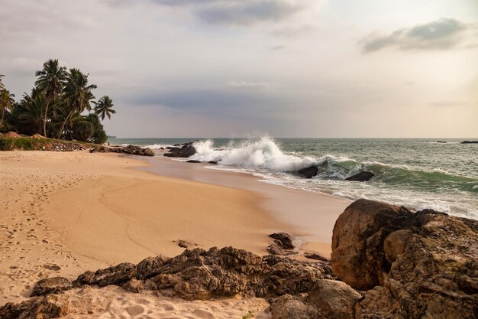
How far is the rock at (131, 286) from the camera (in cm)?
473.4
